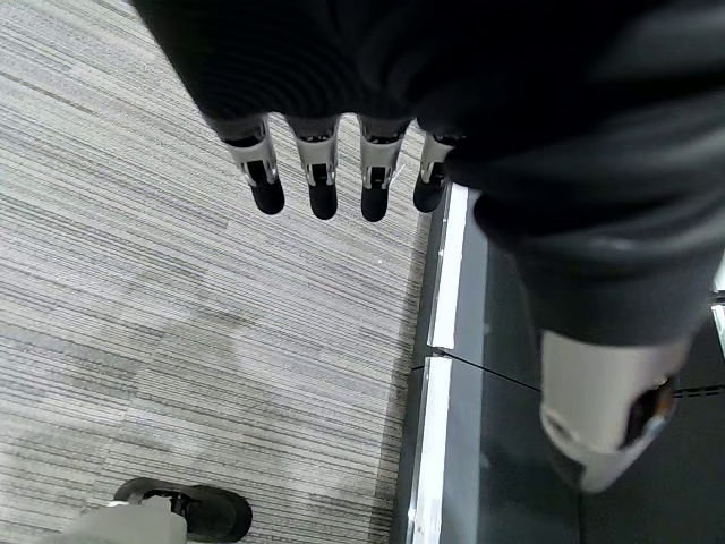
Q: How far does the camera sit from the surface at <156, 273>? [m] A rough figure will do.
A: 0.59 m.
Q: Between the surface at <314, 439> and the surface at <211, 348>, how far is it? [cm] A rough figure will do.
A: 23 cm.
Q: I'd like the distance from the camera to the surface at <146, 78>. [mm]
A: 693 mm.
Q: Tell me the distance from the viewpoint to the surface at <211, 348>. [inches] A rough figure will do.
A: 23 in.
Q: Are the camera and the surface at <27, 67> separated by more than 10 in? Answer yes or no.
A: Yes.
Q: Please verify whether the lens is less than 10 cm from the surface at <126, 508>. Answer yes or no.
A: No.
